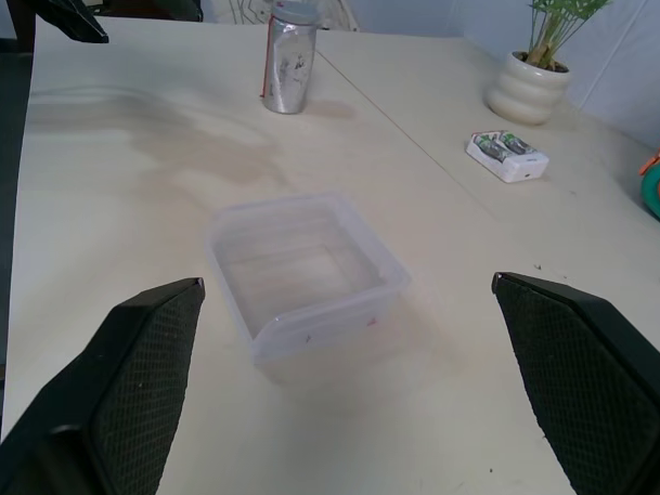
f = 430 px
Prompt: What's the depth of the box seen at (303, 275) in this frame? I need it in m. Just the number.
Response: 0.322

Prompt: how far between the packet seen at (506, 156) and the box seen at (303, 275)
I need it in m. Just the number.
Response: 0.325

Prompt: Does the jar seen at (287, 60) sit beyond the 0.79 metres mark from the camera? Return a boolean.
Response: false

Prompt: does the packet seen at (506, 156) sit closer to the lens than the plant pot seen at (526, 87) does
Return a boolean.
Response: true

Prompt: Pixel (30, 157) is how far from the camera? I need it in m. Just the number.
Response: 0.372

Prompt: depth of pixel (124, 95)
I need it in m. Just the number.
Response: 0.480

